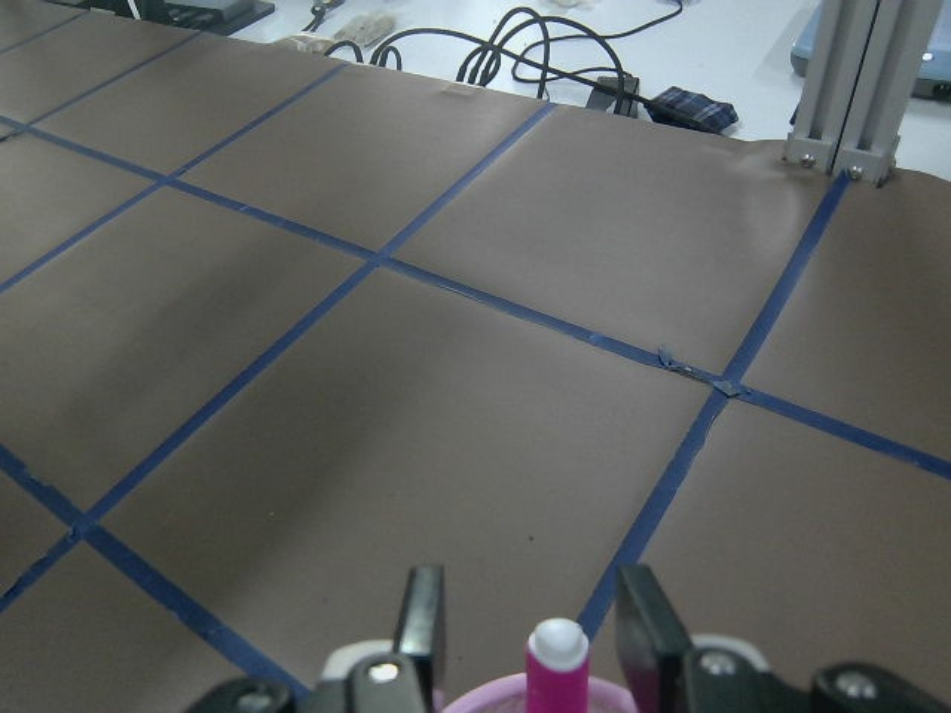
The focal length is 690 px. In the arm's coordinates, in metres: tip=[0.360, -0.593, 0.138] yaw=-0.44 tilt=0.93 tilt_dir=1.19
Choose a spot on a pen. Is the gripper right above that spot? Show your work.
Pen: pixel (556, 660)
Going straight down, the gripper lands at: (532, 628)
Gap right in the picture ≈ 0.005 m
Gap up in the picture ≈ -0.008 m
Picture right, in the arm's axes = (cos(yaw), sin(yaw)) = (cos(-0.44), sin(-0.44)) = (0.905, -0.426)
Picture up, in the arm's axes = (-sin(yaw), cos(yaw)) = (0.426, 0.905)
Move = gap right · picture right + gap up · picture up = 0.005 · (0.905, -0.426) + (-0.008) · (0.426, 0.905) = (0.001, -0.009) m
Goal = tip + move = (0.360, -0.593) + (0.001, -0.009) = (0.361, -0.602) m
Length of the move = √(0.001² + (-0.009)²) = 0.009 m
Lined up (within 0.02 m)? 0.009 < 0.02, so yes
